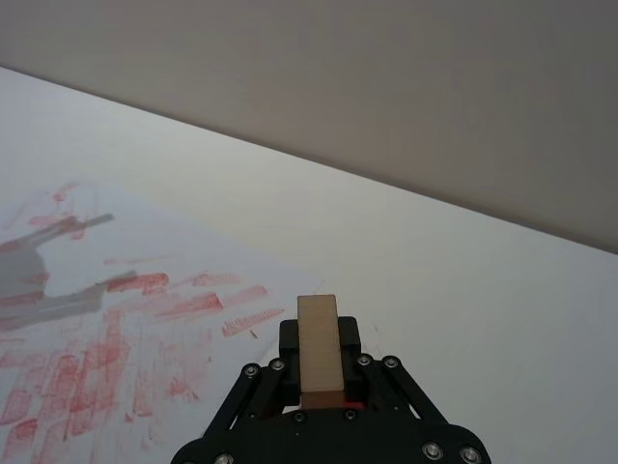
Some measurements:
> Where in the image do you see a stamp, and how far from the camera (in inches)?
(319, 349), 5.9 inches
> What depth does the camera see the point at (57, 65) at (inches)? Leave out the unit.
22.4
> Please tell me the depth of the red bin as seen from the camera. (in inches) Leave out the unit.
Not in frame
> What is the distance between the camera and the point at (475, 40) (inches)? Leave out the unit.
11.6
